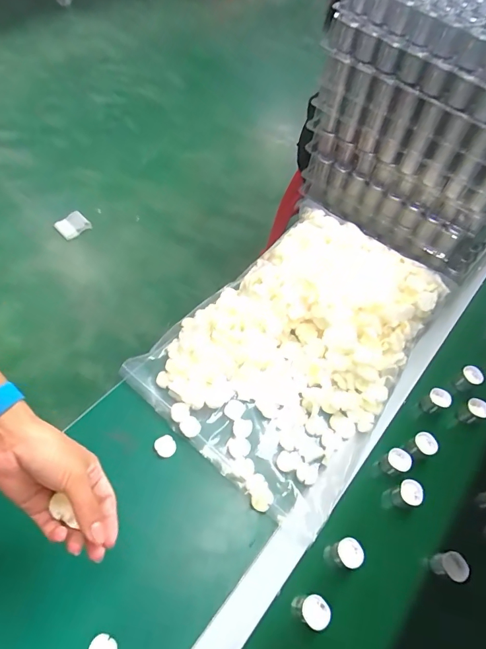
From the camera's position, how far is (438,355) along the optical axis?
0.724 metres

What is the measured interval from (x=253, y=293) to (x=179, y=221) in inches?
50.93

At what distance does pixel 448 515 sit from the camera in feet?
1.765

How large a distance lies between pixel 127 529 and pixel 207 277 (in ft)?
4.067

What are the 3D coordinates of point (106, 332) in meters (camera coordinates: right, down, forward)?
(-0.515, 0.029, 1.513)

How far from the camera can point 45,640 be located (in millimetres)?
429

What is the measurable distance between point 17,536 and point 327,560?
1.277 feet

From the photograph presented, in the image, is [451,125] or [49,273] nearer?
[451,125]

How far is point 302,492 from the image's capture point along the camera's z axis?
0.530 m

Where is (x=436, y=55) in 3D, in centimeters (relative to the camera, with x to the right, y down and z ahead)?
(25.7, -35.7, 53.3)

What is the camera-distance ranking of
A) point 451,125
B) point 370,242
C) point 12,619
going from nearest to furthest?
point 12,619 → point 451,125 → point 370,242

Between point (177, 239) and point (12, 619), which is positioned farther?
point (177, 239)

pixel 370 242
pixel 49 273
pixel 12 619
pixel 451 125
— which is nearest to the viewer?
pixel 12 619

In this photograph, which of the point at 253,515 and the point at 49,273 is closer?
the point at 253,515

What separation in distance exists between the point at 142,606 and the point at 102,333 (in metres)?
1.173

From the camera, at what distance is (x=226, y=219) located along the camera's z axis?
1.834m

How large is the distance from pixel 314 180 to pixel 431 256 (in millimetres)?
251

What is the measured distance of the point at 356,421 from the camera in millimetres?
576

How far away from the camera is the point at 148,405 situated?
1.861 ft

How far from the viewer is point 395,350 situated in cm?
59.6

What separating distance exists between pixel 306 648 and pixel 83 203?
1.845 meters

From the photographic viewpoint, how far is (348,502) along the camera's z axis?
578mm

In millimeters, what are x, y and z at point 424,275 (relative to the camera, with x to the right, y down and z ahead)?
(273, -73, 604)
